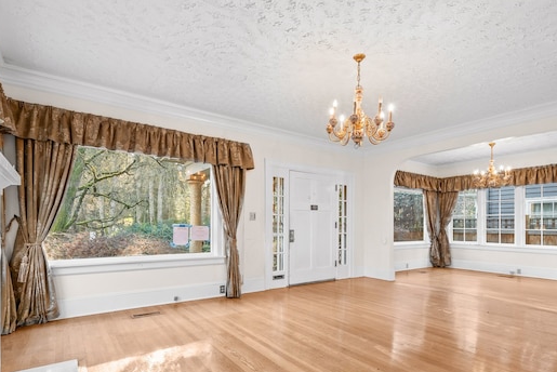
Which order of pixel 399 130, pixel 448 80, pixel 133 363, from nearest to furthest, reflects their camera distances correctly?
pixel 133 363 < pixel 448 80 < pixel 399 130

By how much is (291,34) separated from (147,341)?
3218 mm

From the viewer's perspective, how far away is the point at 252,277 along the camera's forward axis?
5318mm

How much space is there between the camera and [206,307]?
14.1ft

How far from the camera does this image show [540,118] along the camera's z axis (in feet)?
15.2

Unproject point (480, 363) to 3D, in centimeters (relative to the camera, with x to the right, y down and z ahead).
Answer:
(173, 152, 265)

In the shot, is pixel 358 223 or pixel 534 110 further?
pixel 358 223

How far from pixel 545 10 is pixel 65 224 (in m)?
5.32

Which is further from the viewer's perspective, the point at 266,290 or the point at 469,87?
the point at 266,290

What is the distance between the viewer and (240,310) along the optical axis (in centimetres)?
417

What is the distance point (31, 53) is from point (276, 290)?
14.9 feet

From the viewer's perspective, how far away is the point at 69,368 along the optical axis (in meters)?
2.48

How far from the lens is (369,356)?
2787 millimetres

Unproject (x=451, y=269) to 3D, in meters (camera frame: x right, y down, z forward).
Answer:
(4.43, 2.16, 8.08)

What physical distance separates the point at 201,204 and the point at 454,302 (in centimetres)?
416

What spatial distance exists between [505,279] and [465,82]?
4.97 m

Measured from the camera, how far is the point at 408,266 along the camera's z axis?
8.01m

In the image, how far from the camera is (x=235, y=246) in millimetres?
5005

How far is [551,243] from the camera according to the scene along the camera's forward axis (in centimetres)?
695

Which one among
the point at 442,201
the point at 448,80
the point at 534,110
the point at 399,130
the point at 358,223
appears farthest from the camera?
the point at 442,201

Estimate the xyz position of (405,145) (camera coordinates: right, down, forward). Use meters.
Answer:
(2.50, -0.79, 6.37)

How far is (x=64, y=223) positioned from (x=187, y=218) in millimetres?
1563

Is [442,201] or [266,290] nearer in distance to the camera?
[266,290]
